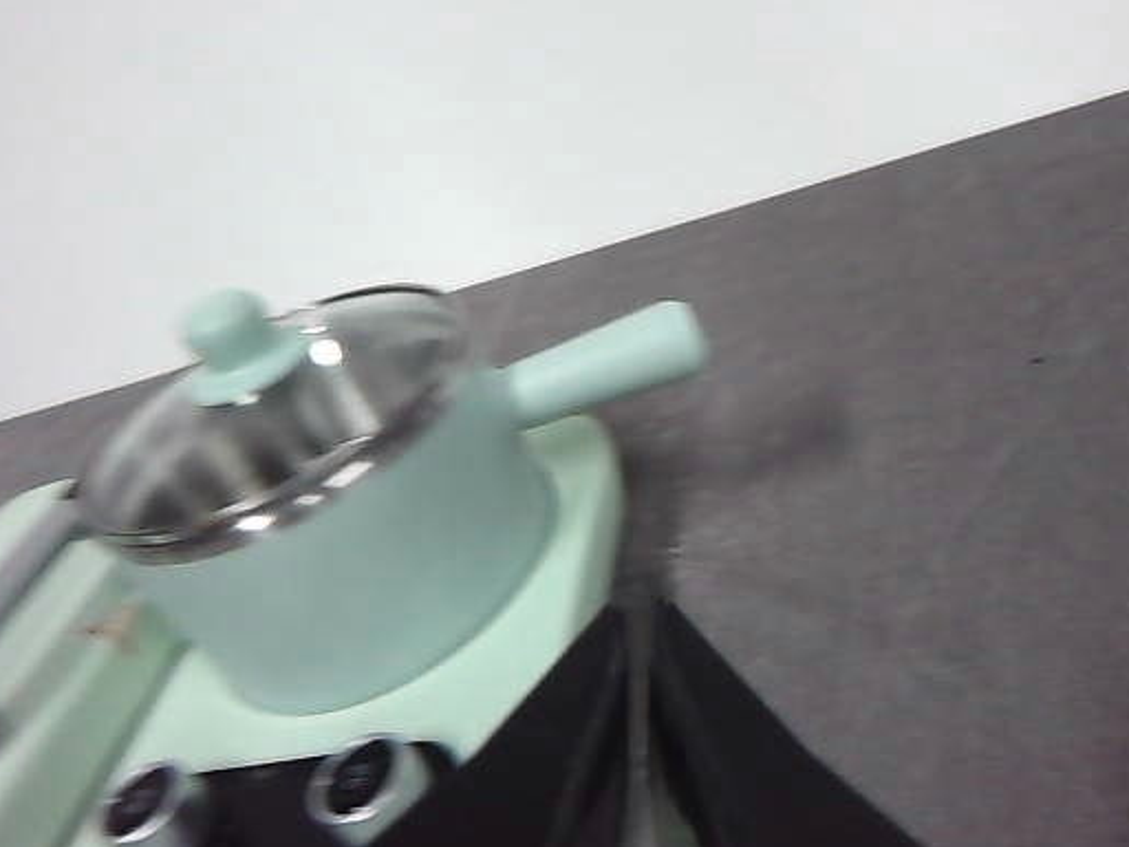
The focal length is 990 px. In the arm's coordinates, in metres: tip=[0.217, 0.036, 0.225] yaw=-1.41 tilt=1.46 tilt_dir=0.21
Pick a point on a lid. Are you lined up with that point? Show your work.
Lid: pixel (294, 402)
Going straight down, the gripper lands: below the picture
Gap right in the picture ≈ -0.150 m
Gap up in the picture ≈ 0.224 m
Picture right, in the arm's axes = (cos(yaw), sin(yaw)) = (cos(-1.41), sin(-1.41)) = (0.160, -0.987)
Picture up, in the arm's axes = (-sin(yaw), cos(yaw)) = (0.987, 0.160)
Move = gap right * picture right + gap up * picture up = -0.150 * (0.160, -0.987) + 0.224 * (0.987, 0.160) = (0.197, 0.184) m
Goal = tip + move = (0.217, 0.036) + (0.197, 0.184) = (0.414, 0.220) m
Length of the move = sqrt(0.197^2 + 0.184^2) = 0.270 m
Lined up (within 0.02 m)? 0.270 >= 0.02, so no
